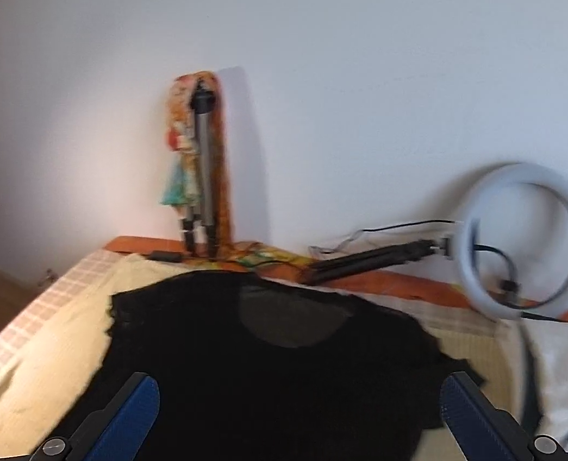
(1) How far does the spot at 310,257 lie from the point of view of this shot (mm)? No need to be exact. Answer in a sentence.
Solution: Judging by eye, the spot at 310,257 is 595 millimetres from the camera.
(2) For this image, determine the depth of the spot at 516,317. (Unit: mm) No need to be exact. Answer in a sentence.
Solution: Relative to the camera, the spot at 516,317 sits at a depth of 401 millimetres.
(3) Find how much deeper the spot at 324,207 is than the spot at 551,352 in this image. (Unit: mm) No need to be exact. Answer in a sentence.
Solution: In this image, the spot at 324,207 is behind the spot at 551,352 by roughly 267 millimetres.
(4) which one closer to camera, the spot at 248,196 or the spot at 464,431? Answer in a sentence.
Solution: Between the spot at 248,196 and the spot at 464,431, the one closer to the camera is the spot at 464,431.
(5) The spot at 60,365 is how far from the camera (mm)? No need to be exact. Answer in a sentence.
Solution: Judging by eye, the spot at 60,365 is 374 millimetres from the camera.
